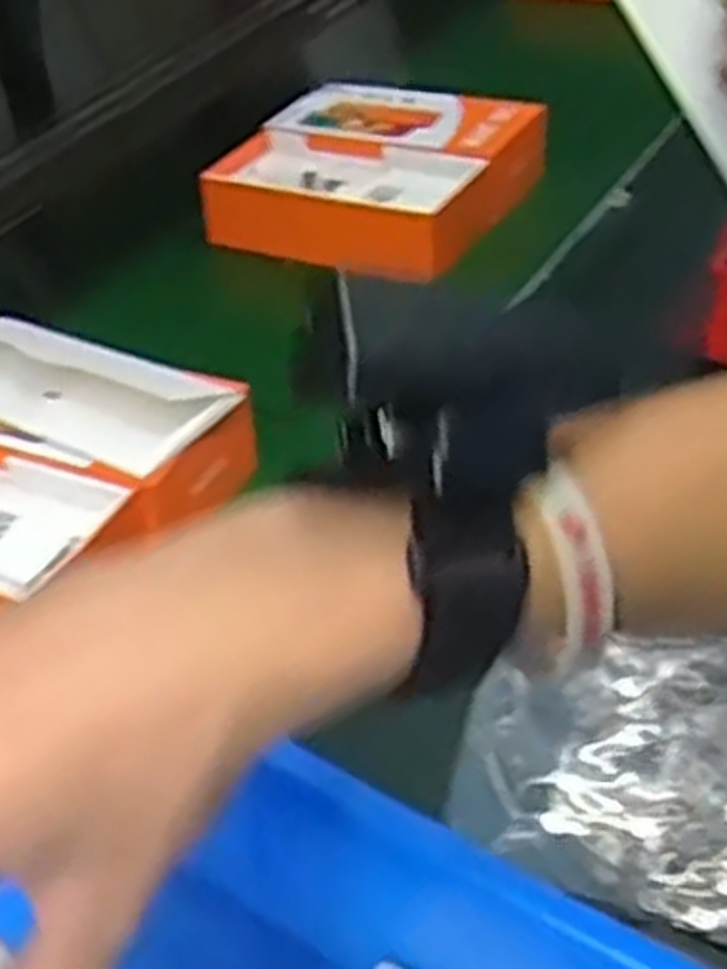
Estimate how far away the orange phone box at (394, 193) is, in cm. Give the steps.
Edges: (208, 167), (524, 198)
Physical span ≈ 23.4 cm
Span in pixels = √((524 - 208)² + (198 - 167)²) = 318 px
Focal length ≈ 1250 px
Distance = focal length × physical span / span in pixels = 1250 × 23.4 / 318 = 92.0 cm
